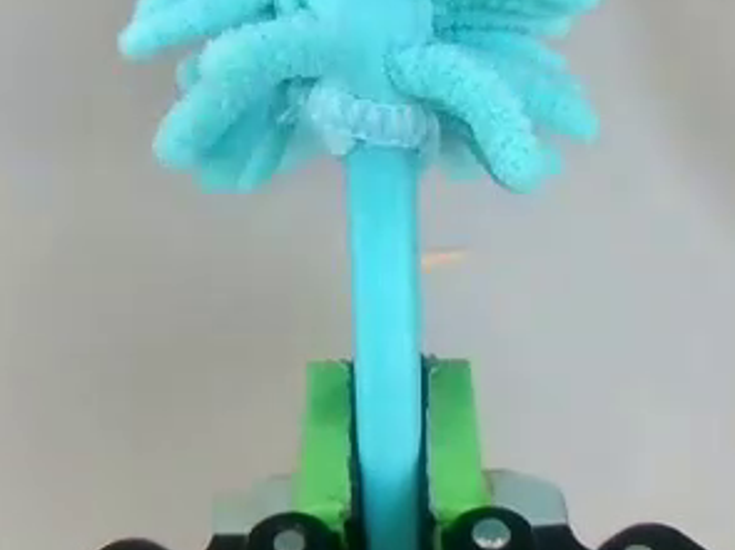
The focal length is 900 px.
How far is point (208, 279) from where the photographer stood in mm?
347

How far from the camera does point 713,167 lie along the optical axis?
353 mm

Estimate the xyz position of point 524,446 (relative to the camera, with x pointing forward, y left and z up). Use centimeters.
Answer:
(35.7, -6.3, -7.0)

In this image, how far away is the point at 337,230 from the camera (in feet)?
1.141

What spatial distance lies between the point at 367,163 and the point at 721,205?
0.891ft

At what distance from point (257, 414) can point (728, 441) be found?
0.644 ft

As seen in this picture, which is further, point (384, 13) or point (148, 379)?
point (148, 379)

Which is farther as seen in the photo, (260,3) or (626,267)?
(626,267)

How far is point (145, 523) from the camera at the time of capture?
353 millimetres

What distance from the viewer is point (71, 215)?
0.343 meters

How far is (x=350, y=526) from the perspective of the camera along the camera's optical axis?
0.124 m

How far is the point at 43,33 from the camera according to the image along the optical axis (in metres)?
0.337

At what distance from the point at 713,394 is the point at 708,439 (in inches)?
0.76

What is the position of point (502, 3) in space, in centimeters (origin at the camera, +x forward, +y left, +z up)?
(12.7, -2.0, 3.9)

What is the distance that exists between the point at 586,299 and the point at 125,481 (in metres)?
0.198

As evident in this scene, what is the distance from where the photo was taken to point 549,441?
35.7 centimetres

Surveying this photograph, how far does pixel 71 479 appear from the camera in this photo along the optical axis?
0.350m

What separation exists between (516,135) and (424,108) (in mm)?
14

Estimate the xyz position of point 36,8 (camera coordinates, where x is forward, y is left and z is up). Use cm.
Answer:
(33.6, 13.4, 10.5)

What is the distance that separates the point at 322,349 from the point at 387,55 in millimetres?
240

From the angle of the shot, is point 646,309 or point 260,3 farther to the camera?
point 646,309
